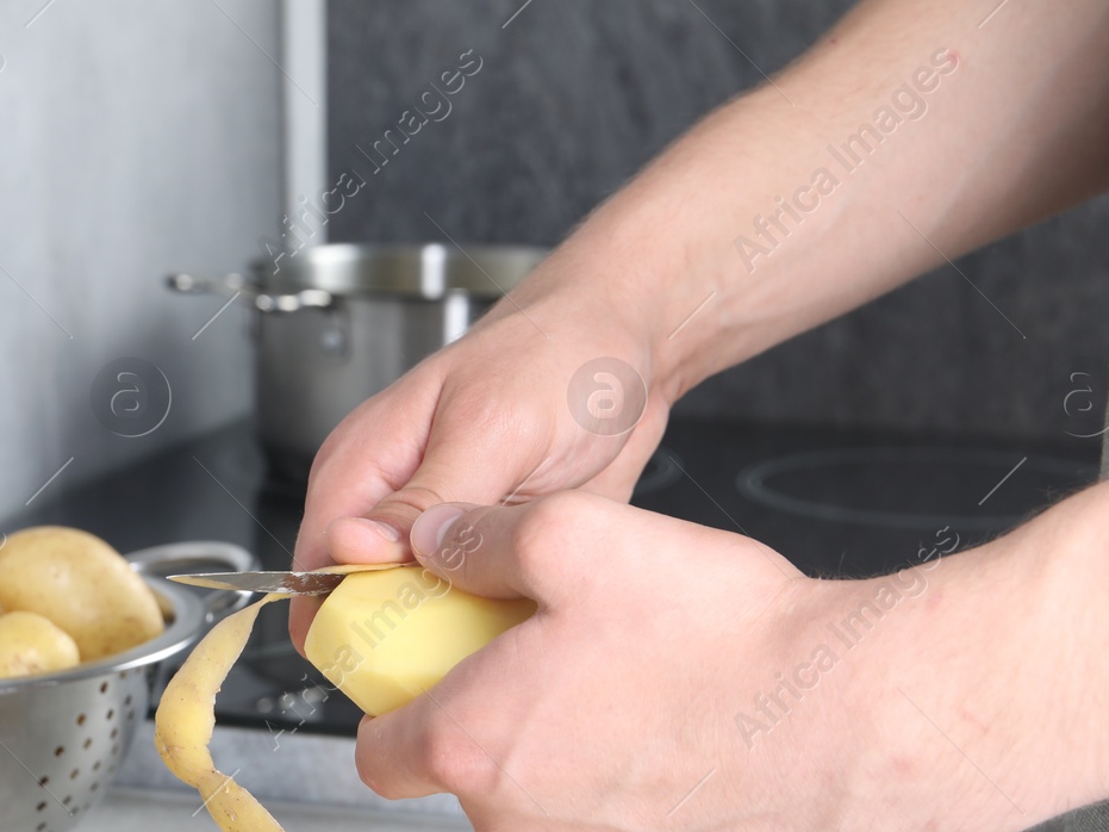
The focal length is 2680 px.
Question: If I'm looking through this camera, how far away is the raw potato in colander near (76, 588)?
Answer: 956 millimeters

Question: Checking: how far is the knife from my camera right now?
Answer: 800 millimeters

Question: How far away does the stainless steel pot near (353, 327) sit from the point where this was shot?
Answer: 1469 millimeters

